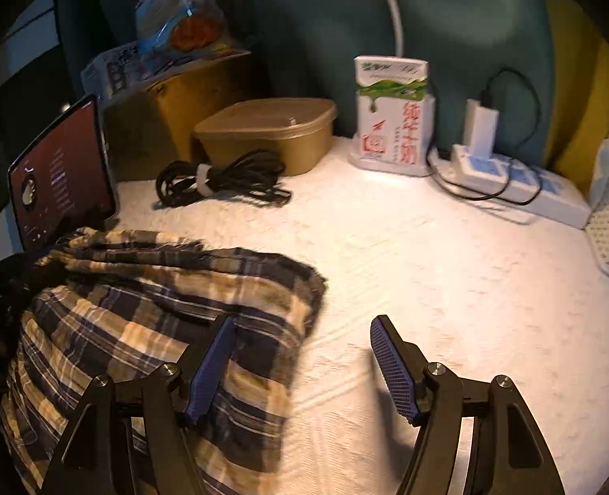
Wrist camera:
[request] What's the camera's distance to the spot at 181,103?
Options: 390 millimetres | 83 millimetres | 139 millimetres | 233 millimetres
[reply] 233 millimetres
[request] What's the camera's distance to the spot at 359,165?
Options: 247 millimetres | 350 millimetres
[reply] 247 millimetres
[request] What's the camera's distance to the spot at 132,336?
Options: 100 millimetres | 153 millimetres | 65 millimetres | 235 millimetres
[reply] 100 millimetres
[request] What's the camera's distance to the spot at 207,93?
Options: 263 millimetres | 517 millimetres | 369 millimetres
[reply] 263 millimetres
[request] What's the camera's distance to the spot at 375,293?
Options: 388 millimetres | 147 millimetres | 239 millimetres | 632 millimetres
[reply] 147 millimetres
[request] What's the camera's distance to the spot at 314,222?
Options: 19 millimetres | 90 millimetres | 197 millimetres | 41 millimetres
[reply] 197 millimetres
